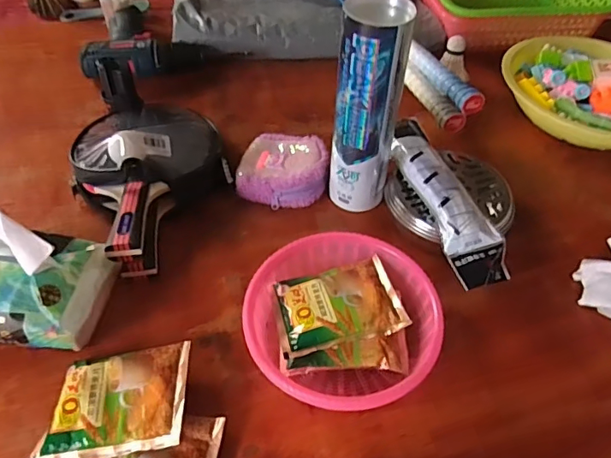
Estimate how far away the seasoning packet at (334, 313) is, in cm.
45.8
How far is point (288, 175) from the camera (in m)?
0.585
